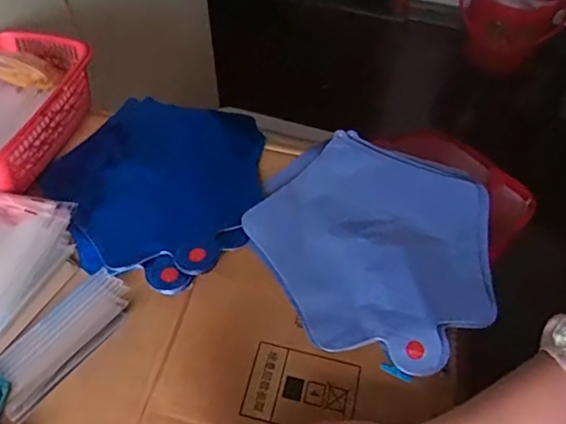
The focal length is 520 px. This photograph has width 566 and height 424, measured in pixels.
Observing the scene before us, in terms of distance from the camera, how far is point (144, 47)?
1323mm

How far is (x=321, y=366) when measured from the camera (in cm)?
45.7

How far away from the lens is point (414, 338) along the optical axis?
459mm

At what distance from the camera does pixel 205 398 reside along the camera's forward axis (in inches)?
17.30

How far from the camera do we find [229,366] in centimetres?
45.7

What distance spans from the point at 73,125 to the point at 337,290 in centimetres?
37.2

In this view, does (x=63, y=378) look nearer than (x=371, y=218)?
Yes

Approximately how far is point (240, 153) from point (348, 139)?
0.128m

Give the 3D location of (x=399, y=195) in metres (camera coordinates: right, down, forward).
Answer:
(0.128, -0.018, 0.572)

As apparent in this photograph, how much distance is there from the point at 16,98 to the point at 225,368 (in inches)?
16.38

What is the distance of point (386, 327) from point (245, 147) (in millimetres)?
266

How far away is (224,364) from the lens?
1.501ft

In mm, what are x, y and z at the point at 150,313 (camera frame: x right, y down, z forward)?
(-120, 92, 474)

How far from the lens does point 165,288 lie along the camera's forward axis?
487 millimetres

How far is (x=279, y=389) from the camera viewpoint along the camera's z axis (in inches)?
17.57

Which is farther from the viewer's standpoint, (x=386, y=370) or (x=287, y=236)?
(x=287, y=236)

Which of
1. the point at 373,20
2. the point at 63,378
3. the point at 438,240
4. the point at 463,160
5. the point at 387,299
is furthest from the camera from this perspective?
the point at 373,20

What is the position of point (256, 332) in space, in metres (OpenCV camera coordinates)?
(-0.024, 0.110, 0.474)

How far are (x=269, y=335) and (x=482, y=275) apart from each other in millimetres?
217

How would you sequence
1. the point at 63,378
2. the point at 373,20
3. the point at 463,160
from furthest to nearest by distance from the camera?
1. the point at 373,20
2. the point at 463,160
3. the point at 63,378

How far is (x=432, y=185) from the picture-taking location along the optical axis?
0.586 metres

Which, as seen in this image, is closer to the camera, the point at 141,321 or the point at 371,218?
the point at 141,321

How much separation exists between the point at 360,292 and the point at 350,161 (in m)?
0.169
